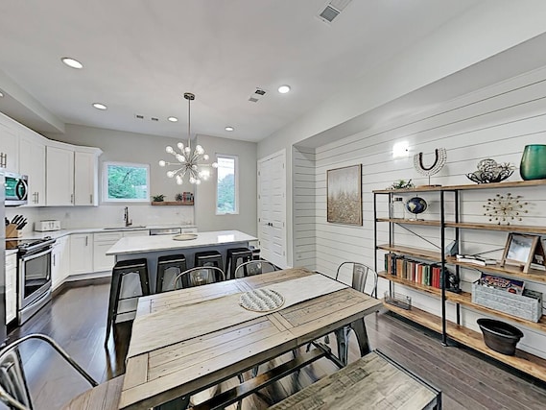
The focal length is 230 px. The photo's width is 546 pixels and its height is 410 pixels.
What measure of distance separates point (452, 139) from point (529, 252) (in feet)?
4.25

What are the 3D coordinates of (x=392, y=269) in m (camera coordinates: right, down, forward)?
(1.55, 0.83, 3.05)

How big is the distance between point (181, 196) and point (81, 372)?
476cm

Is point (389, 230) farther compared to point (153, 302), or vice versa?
point (389, 230)

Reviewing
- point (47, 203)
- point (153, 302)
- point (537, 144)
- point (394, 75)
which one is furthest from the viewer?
point (47, 203)

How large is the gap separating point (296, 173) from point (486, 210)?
2878mm

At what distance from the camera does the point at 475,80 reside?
2.19m

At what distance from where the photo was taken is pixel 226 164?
5.79 meters

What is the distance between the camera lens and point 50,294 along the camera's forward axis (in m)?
3.52

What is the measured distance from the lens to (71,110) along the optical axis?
402 cm

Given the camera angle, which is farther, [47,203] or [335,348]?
[47,203]

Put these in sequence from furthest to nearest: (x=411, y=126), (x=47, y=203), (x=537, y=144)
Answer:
(x=47, y=203) > (x=411, y=126) > (x=537, y=144)

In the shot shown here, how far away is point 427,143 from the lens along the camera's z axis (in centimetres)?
285

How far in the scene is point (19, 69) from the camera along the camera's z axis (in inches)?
110

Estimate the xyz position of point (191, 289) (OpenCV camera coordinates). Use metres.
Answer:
(-0.68, 0.71, 1.95)

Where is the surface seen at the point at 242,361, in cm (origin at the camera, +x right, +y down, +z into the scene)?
(-15, 75, 111)

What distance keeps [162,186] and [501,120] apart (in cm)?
584

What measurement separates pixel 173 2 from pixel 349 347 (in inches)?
139

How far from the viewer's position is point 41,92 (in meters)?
3.37

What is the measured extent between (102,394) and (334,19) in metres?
3.13

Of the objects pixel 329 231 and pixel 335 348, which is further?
pixel 329 231

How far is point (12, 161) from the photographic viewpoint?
10.7 feet

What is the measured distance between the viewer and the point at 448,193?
2.66 meters
